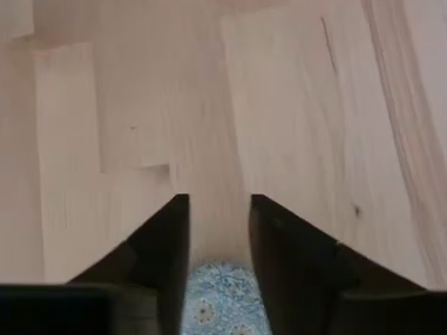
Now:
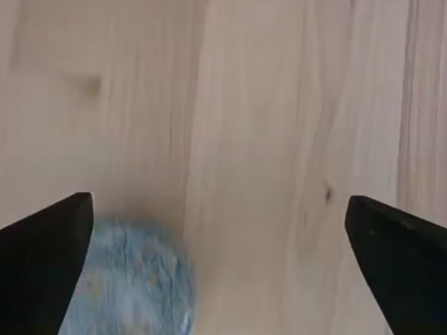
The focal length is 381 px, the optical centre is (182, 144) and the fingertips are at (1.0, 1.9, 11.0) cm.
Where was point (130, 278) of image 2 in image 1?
[230, 300]
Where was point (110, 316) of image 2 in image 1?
[222, 331]
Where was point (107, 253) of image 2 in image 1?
[210, 286]
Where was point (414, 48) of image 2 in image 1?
[389, 90]
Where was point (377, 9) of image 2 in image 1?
[354, 71]
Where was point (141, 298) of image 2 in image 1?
[241, 312]
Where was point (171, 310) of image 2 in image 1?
[264, 317]
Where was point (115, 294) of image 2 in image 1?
[223, 314]
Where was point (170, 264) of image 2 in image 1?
[254, 284]
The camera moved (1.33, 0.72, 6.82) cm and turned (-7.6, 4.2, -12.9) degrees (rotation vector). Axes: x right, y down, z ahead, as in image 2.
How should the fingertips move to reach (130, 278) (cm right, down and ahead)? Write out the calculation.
Match in image 1: (230, 300)
Lens distortion: small
Corrected for the turn = (230, 300) rotated by (7.6, -4.2, 12.9) degrees = (172, 247)
Shift in x = 172 - 130 = 42 px
Pixels from centre = 172 - 182 = -10 px
Depth = (focal length × move right - pixels from centre × move ahead) / shift = (381 × 1.33 - (-10) × 6.82) / 42 = (506.73 - (-68.2)) / 42 = 574.93 / 42 = 13.7 cm
Right of the camera = (x - centre x) × depth / focal length = (130 - 182) × 13.7 / 381 = -1.9 cm
Down from the camera = (y - centre y) × depth / focal length = (278 - 144) × 13.7 / 381 = 4.8 cm
From the fingertips = (right, down, depth) - fingertips = (-1.9, 4.8, 13.7) - (1.0, 1.9, 11.0) = (-2.9, 2.9, 2.7) cm
If I closed now, would that point be between the fingertips? no
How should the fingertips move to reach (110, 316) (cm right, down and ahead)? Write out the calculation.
Match in image 1: (222, 331)
Lens distortion: small
Corrected for the turn = (222, 331) rotated by (7.6, -4.2, 12.9) degrees = (158, 273)
Shift in x = 158 - 110 = 48 px
Pixels from centre = 158 - 182 = -24 px
Depth = (focal length × move right - pixels from centre × move ahead) / shift = (381 × 1.33 - (-24) × 6.82) / 48 = (506.73 - (-163.68)) / 48 = 670.41 / 48 = 14.0 cm
Right of the camera = (x - centre x) × depth / focal length = (110 - 182) × 14.0 / 381 = -2.6 cm
Down from the camera = (y - centre y) × depth / focal length = (316 - 144) × 14.0 / 381 = 6.3 cm
From the fingertips = (right, down, depth) - fingertips = (-2.6, 6.3, 14.0) - (1.0, 1.9, 11.0) = (-3.6, 4.4, 3.0) cm
If I closed now, would that point be between the fingertips? no
